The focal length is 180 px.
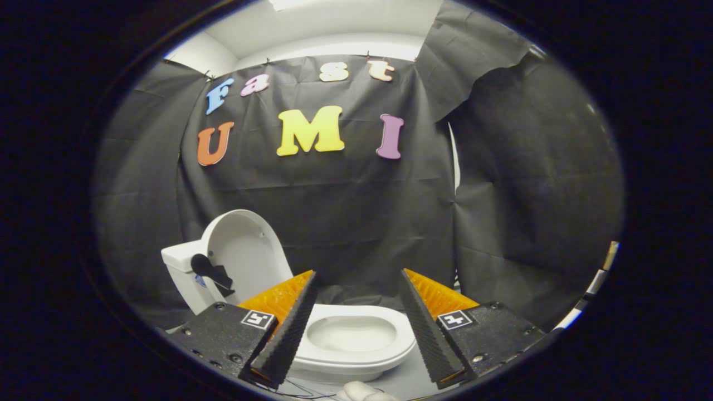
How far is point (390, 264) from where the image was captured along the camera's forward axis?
45.61 inches

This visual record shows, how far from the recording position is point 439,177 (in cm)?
101.1

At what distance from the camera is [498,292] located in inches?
20.37

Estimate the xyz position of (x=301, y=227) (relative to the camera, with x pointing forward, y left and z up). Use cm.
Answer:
(103.9, 36.3, -16.9)

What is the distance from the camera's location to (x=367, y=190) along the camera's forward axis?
1089 mm

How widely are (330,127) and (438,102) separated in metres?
0.68

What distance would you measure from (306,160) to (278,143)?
0.22 metres

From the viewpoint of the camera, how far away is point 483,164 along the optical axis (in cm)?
68.7

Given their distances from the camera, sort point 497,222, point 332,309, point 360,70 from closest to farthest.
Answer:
point 332,309
point 497,222
point 360,70

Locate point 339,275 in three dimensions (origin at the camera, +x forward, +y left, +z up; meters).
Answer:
(1.120, 0.149, -0.565)

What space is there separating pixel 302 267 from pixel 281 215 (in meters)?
0.42

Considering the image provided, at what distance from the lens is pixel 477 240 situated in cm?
76.5

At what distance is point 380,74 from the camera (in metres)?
0.92

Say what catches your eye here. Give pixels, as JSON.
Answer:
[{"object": "toilet", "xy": [356, 346]}, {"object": "tank", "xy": [181, 262]}]

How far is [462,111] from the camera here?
0.70m

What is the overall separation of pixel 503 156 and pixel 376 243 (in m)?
0.94

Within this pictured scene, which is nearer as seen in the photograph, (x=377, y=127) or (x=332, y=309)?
(x=332, y=309)

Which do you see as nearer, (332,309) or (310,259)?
(332,309)
